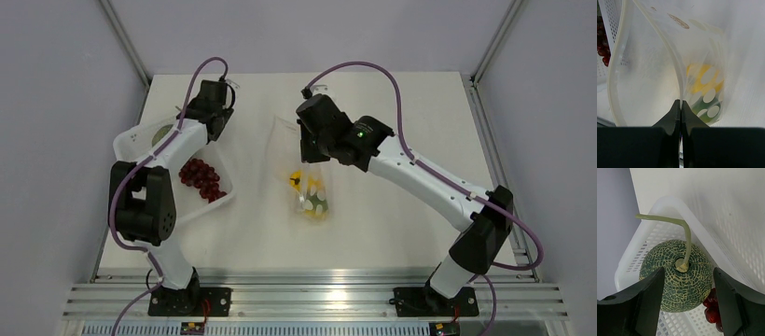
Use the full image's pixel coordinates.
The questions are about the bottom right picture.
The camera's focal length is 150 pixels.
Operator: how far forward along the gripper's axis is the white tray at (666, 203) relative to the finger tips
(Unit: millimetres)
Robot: 89 mm
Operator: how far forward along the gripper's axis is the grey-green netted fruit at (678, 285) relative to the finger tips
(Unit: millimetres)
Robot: 8 mm
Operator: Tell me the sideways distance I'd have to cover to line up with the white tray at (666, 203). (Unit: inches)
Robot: 1.3 in to the left
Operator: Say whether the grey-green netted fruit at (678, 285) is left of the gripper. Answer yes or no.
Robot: yes
